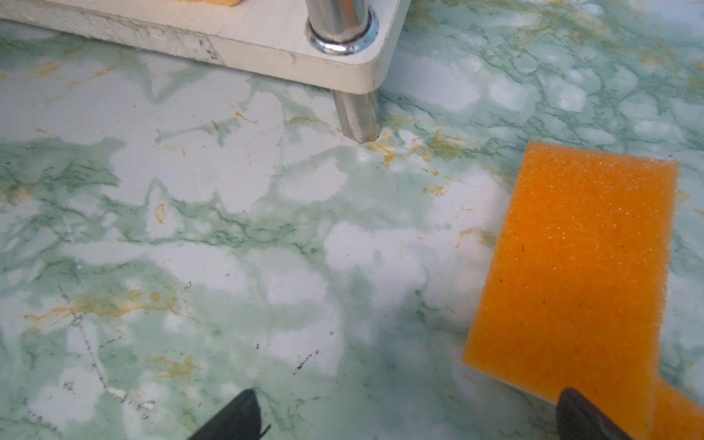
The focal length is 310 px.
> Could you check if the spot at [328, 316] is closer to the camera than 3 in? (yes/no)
no
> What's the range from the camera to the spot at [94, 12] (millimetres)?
165 mm
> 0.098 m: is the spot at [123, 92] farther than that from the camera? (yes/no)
yes
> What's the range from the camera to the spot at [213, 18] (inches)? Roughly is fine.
6 in
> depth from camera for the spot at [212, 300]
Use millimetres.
174 mm
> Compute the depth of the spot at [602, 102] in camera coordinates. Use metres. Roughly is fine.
0.18 m
